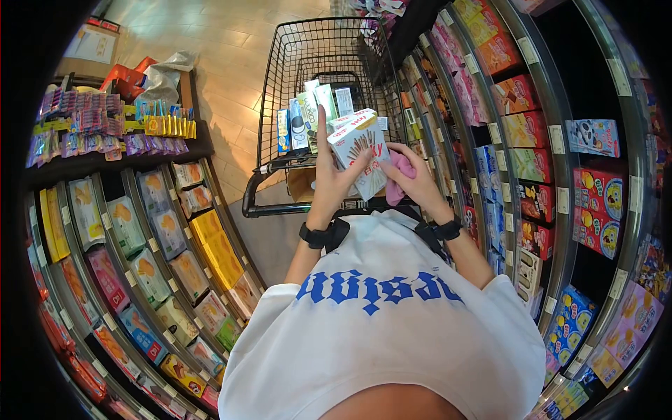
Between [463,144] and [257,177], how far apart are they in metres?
0.75

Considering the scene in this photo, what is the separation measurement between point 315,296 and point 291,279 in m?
0.11

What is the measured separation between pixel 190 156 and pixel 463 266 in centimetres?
155.1

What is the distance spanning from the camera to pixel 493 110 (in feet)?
1.59

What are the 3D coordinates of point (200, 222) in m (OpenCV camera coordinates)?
(-0.943, 0.049, 1.106)

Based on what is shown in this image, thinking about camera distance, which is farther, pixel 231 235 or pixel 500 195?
pixel 231 235

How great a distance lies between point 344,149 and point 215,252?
125.5 cm

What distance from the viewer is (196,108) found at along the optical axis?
1.17 m

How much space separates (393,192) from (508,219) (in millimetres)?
487

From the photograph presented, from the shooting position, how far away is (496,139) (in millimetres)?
527

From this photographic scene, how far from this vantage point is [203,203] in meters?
1.18

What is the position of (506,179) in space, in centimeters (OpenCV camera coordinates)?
(49.6, -11.5, 54.9)

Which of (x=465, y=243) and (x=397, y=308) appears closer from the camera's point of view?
(x=397, y=308)

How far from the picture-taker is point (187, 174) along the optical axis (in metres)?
1.07

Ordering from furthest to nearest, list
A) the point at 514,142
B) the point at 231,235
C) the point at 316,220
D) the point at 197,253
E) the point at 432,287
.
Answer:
the point at 231,235 → the point at 197,253 → the point at 514,142 → the point at 316,220 → the point at 432,287

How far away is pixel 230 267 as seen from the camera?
126.7cm

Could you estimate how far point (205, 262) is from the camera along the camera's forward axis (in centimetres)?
106.5

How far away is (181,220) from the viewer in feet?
3.10

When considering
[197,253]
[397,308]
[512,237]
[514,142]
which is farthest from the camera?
[197,253]

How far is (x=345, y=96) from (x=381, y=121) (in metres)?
0.16

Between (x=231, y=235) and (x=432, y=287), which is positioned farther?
(x=231, y=235)

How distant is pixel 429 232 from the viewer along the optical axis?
1.390ft

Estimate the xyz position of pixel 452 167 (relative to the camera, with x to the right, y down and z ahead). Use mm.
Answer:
(474, -223, 910)
